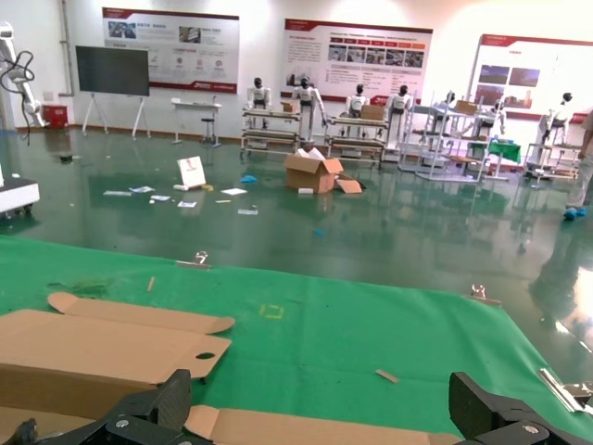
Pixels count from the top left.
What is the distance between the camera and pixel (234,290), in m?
0.68 m.
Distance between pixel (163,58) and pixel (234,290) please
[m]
Estimated: 5.24 m.
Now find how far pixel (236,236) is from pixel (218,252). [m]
Around 0.28 m.
